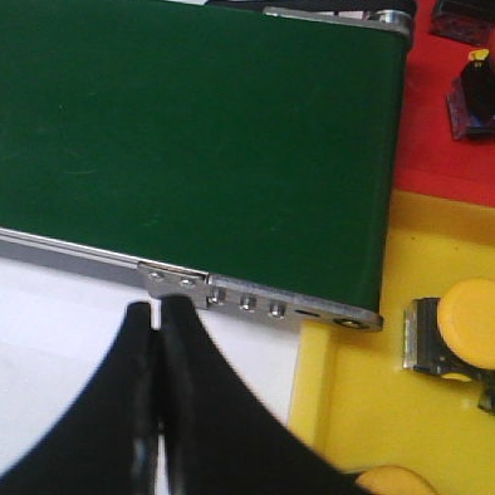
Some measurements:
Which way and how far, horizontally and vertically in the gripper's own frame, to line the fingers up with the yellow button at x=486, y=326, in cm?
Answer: right: 13.5 cm and down: 7.6 cm
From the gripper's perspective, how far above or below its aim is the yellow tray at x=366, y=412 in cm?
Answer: down: 15.3 cm
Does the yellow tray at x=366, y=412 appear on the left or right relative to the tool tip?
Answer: right
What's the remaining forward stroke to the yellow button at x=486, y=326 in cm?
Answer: 11.9 cm
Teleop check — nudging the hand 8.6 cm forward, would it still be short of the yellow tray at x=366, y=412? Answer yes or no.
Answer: yes
